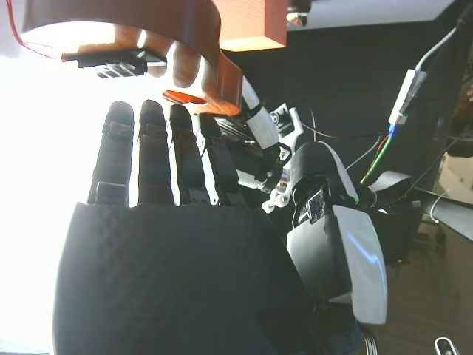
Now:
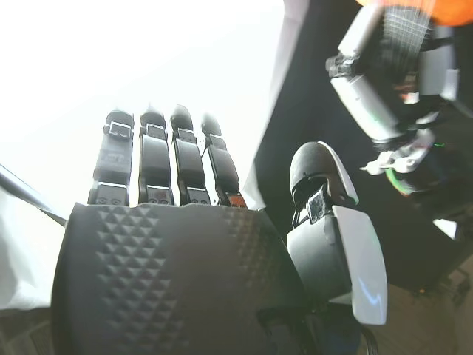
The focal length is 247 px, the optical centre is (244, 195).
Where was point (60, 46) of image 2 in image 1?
out of view
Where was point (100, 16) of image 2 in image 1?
out of view
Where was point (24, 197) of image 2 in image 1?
out of view
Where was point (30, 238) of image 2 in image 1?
out of view
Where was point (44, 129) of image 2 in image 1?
out of view
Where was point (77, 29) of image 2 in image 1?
out of view
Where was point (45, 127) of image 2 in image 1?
out of view
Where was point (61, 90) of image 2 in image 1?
out of view
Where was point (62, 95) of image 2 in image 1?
out of view
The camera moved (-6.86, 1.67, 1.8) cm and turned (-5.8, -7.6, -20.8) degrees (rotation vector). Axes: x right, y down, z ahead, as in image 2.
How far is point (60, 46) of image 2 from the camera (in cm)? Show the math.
In image 1: out of view, so can't triangulate
Depth by eye ≈ 34.1 cm
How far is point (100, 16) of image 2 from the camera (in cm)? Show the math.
In image 1: out of view, so can't triangulate
Depth by eye ≈ 35.0 cm
